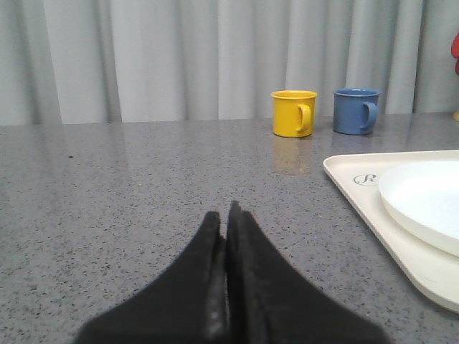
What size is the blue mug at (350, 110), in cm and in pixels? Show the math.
True span ≈ 7.0 cm
Endpoints: (334, 110), (377, 112)
Span in the image = √((377 - 334)² + (112 - 110)²) = 43 px
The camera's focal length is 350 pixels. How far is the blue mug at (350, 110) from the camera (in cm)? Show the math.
Distance = focal length × true span / span in the image = 350 × 7.0 / 43 = 57.0 cm
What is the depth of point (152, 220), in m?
0.33
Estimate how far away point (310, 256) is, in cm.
27.0
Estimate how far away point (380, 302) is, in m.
0.22
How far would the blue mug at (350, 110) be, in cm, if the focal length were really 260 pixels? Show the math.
Distance = focal length × true span / span in the image = 260 × 7.0 / 43 = 42.3 cm
